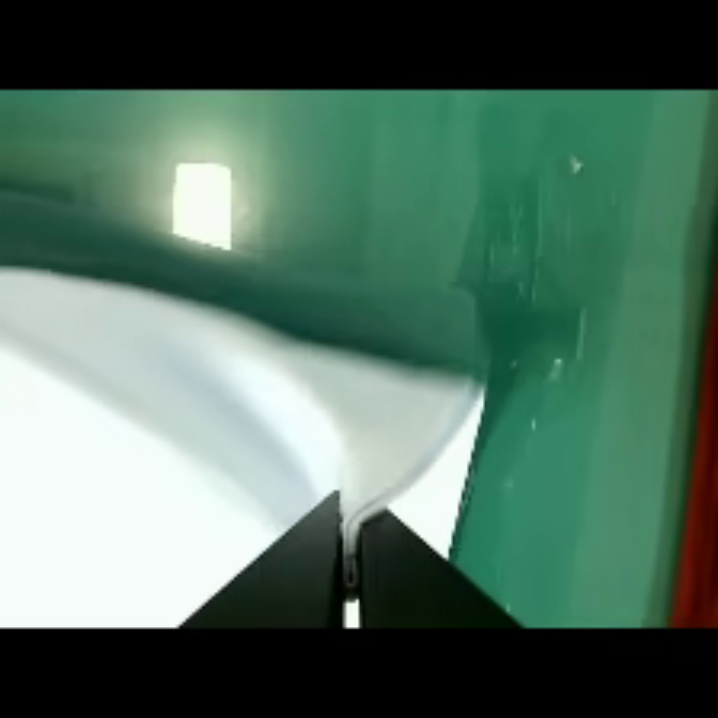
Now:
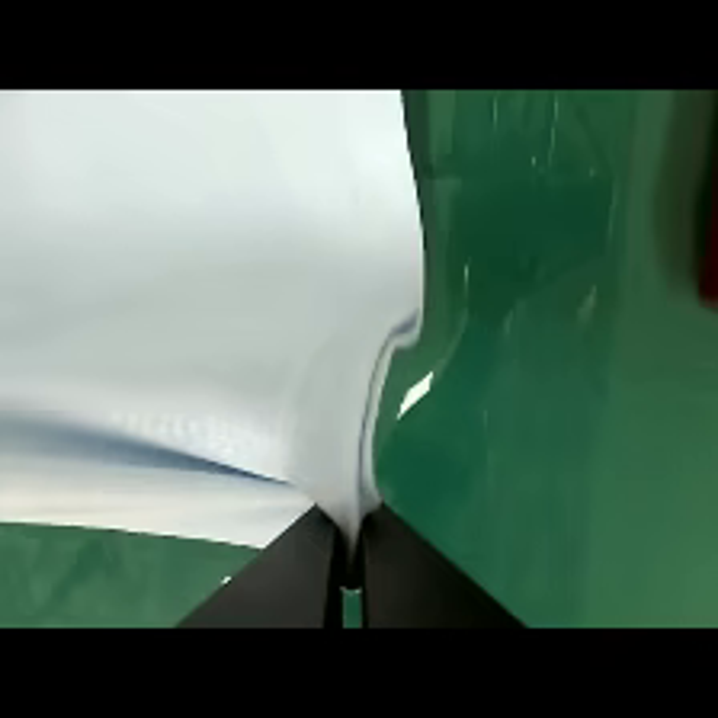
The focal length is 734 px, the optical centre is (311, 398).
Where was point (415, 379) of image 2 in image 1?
out of view
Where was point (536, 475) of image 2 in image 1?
out of view
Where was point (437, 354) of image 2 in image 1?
out of view
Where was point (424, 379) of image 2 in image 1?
out of view
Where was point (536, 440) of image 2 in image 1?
out of view
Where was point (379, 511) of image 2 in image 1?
on the gripper
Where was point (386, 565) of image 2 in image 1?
on the gripper
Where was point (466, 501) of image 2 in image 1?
out of view
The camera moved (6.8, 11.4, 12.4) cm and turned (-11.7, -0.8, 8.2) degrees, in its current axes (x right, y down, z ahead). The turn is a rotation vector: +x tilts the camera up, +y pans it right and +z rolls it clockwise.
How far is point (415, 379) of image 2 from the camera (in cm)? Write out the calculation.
Match in image 1: out of view, so can't triangulate
Depth ≈ 28.9 cm
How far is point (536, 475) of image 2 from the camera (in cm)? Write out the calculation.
Match in image 1: out of view, so can't triangulate
Depth ≈ 29.6 cm
